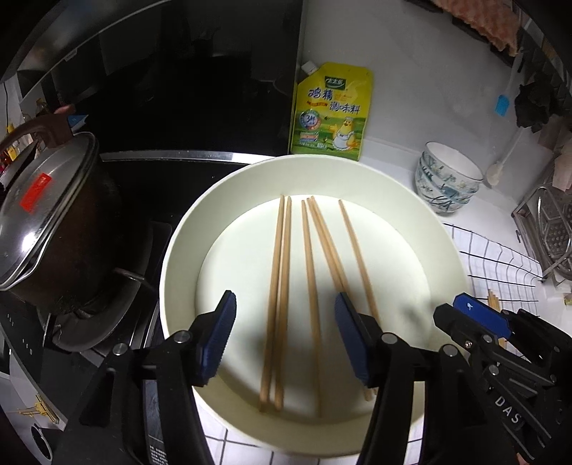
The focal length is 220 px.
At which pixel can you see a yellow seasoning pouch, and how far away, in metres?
[331, 111], 0.315 metres

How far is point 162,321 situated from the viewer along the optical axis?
0.424ft

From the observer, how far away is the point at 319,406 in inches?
5.92

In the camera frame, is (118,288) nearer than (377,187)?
Yes

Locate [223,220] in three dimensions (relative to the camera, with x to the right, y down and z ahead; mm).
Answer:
(-69, -22, 234)

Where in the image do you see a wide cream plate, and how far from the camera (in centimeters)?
(186, 250), 18.6 centimeters

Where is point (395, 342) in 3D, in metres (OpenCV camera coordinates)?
(0.042, 0.039, 0.069)

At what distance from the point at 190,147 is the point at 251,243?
24.2 cm

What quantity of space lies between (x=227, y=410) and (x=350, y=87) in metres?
0.432

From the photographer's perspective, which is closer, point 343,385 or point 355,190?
point 343,385

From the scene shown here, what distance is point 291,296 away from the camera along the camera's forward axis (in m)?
0.208

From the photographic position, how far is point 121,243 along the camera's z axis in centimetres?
18.3

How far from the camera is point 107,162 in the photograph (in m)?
0.346

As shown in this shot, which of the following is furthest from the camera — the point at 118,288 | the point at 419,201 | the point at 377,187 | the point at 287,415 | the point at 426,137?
the point at 426,137

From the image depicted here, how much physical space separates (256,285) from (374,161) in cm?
33.7

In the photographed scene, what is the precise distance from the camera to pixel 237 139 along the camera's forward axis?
324 mm

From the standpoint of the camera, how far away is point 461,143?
0.309m

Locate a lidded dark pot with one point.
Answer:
(54, 222)

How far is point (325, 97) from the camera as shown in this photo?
0.977 feet

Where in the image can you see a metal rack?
(551, 233)

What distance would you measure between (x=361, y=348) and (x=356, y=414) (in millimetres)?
141
